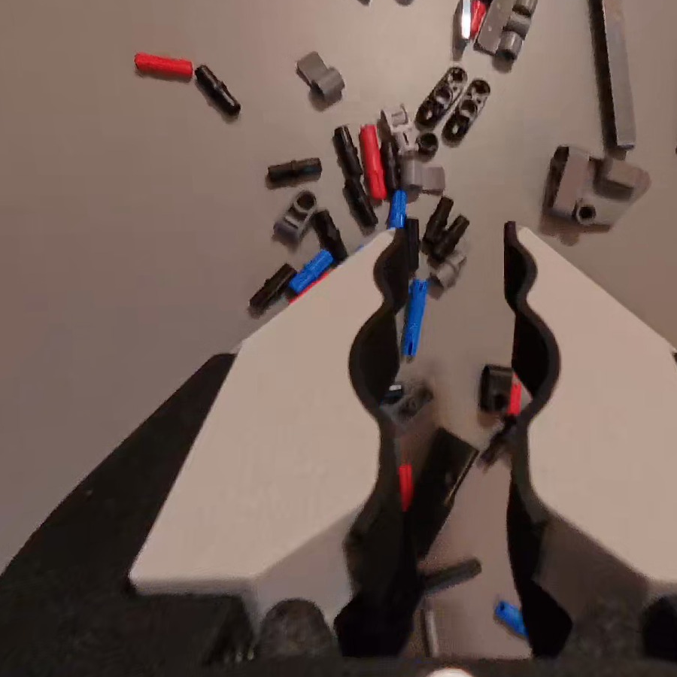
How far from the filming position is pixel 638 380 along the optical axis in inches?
3.24

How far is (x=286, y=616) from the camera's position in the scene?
63 millimetres

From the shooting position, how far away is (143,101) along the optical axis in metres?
0.192

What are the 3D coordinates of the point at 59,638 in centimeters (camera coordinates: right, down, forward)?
(-2.5, 2.8, 6.7)

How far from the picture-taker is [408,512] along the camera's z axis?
0.187 metres

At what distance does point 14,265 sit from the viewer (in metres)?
0.190

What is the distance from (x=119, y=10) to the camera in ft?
0.630

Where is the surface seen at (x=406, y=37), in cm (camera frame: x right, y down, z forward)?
(2.5, -10.2, 19.6)

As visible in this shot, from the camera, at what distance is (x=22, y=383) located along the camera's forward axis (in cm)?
18.9

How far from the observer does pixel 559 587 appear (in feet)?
0.237

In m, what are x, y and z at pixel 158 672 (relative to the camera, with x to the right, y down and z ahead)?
(-0.015, 0.030, 0.062)

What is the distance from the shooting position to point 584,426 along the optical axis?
3.03 inches
